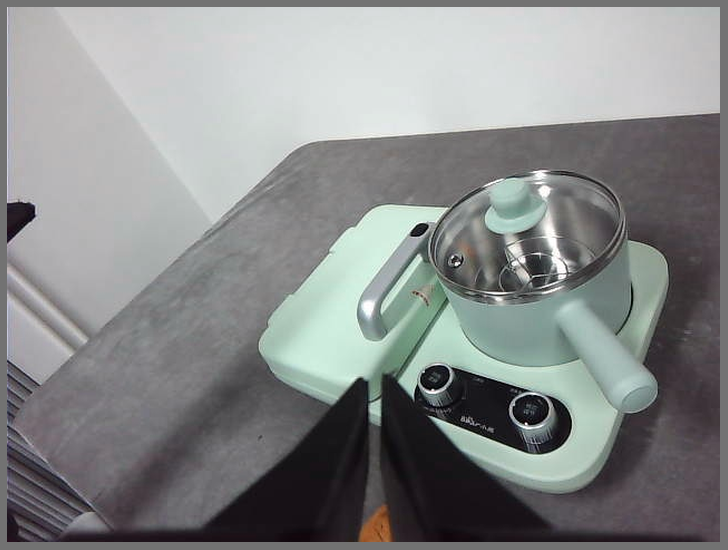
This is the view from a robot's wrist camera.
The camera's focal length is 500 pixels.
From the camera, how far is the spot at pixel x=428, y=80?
about 86.3 centimeters

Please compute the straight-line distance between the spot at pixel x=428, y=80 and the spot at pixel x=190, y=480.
about 70.3 centimeters

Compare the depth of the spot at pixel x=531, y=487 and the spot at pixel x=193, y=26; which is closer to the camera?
the spot at pixel x=531, y=487

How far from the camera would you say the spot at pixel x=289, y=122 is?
about 113.3 centimeters

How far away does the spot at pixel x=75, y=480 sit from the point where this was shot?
about 62.2 centimeters

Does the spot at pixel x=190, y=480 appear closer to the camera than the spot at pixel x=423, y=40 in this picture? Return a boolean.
true

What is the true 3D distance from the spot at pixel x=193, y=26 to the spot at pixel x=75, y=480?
about 89.6 centimeters

